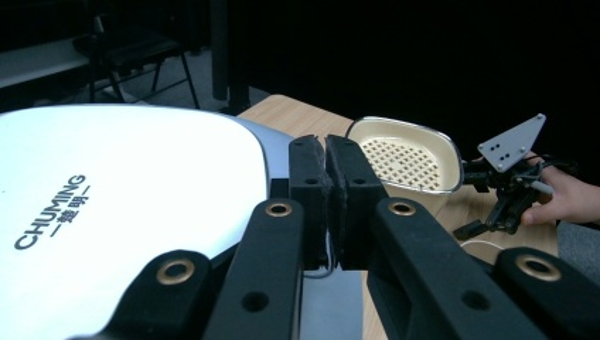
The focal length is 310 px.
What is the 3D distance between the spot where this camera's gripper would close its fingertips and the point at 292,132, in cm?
53.0

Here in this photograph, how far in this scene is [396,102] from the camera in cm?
116.8

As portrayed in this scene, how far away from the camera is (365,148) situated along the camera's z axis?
1.394 ft

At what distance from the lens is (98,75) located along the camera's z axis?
1775 mm

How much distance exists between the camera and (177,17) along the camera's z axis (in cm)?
222.4

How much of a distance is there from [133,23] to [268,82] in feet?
3.039

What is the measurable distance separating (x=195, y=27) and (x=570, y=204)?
2.578 meters

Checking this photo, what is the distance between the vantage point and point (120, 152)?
0.492ft

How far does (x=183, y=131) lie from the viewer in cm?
16.8

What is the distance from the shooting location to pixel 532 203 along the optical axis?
407 millimetres

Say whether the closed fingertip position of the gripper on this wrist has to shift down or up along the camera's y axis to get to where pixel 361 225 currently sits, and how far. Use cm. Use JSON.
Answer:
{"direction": "down", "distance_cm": 2.0}

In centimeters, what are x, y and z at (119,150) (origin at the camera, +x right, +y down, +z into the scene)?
(-8.9, -1.0, 15.1)

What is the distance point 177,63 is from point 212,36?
3.130 ft

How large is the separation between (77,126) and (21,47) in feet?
6.722

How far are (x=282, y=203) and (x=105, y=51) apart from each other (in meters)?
1.798

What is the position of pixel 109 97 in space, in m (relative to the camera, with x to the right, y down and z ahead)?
(-1.176, -0.452, 1.883)

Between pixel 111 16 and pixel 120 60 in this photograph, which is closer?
pixel 120 60

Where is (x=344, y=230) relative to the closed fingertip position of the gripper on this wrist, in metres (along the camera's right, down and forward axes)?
(0.008, 0.022, -0.021)

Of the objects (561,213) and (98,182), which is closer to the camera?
(98,182)

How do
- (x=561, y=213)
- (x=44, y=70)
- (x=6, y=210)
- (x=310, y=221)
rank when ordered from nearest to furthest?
(x=310, y=221)
(x=6, y=210)
(x=561, y=213)
(x=44, y=70)

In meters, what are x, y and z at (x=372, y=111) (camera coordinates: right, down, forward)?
(0.297, -0.241, 1.256)

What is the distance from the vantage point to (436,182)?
1.240ft

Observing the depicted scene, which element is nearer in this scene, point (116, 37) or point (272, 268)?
point (272, 268)

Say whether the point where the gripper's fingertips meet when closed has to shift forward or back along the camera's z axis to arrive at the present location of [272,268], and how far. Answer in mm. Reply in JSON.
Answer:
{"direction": "back", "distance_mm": 50}

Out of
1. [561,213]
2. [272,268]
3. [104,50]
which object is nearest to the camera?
[272,268]

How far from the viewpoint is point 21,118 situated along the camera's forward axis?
0.165 metres

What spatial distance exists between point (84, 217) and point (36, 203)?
0.075 feet
